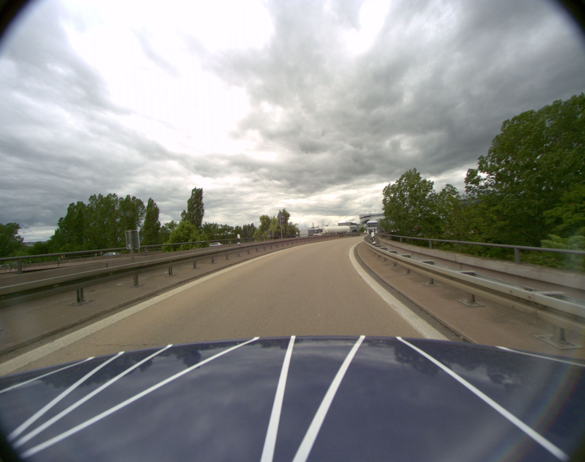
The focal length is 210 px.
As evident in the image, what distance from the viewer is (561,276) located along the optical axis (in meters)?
16.4

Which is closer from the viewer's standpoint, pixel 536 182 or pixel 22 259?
pixel 536 182

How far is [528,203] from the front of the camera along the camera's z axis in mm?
26187

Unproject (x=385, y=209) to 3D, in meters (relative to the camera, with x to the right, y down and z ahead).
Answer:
(17.03, -4.38, 38.14)

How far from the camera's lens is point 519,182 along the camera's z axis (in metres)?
29.8

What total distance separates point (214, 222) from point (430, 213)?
164 feet

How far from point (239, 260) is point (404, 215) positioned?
31.1 metres

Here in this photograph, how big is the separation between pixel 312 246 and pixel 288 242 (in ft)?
8.62

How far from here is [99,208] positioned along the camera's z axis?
6934cm

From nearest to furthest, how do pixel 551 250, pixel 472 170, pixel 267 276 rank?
pixel 267 276 → pixel 551 250 → pixel 472 170

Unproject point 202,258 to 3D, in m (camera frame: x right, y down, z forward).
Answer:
(-3.65, 1.03, 8.27)

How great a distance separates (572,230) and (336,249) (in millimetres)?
27950

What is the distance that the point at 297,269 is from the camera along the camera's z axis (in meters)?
8.84

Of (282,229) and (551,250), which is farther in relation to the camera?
(282,229)

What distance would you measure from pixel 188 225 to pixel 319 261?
999 inches

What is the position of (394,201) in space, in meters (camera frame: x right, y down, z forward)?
(18.29, -5.71, 37.37)

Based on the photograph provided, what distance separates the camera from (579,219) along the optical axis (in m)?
19.0

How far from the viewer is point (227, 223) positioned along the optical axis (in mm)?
54931

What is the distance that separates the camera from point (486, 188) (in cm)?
3256

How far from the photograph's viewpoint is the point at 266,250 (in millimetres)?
17096

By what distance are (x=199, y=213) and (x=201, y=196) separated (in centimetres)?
460

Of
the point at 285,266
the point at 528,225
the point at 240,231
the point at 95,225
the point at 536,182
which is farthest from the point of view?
the point at 95,225

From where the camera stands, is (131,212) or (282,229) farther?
(131,212)
